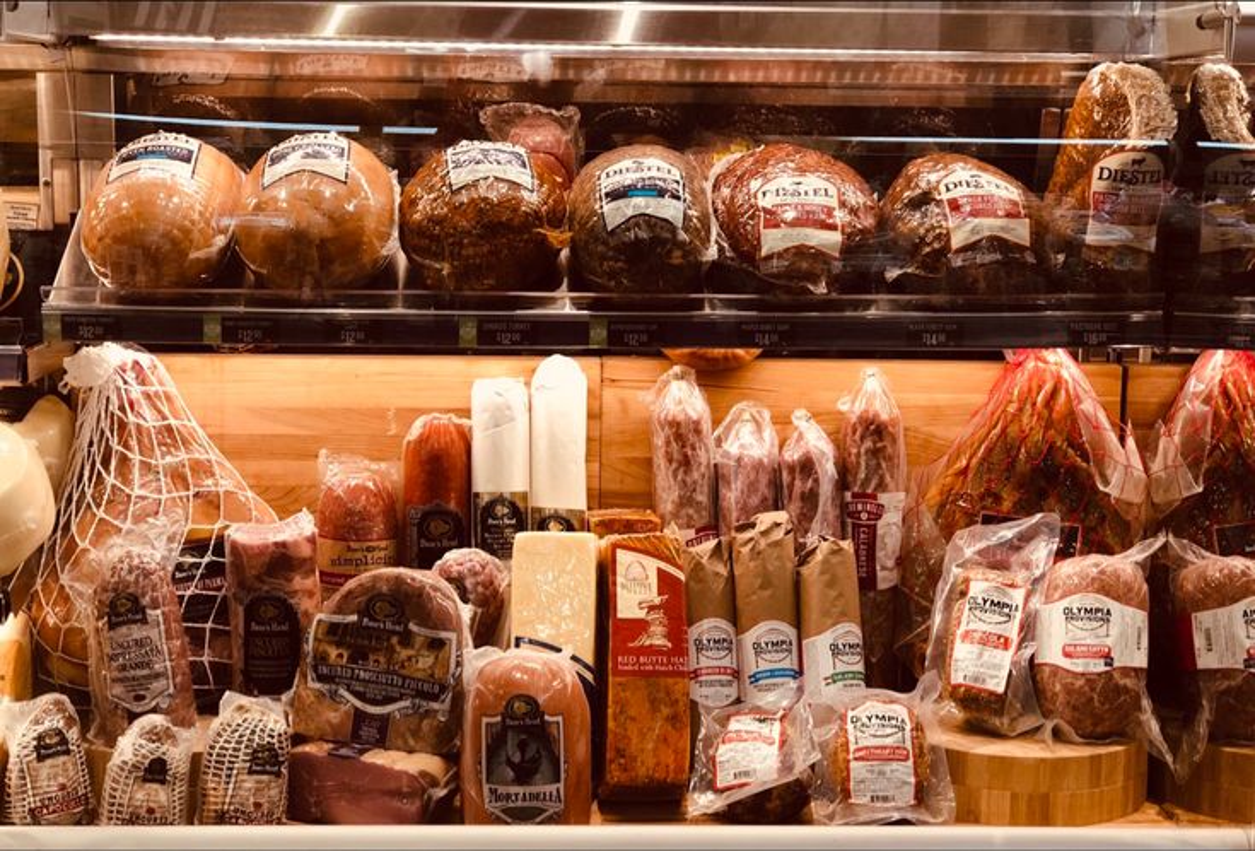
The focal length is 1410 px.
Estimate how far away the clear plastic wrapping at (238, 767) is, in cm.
200.2
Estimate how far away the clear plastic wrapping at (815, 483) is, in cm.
249.2
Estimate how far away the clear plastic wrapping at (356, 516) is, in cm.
240.2
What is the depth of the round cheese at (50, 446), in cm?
244.3
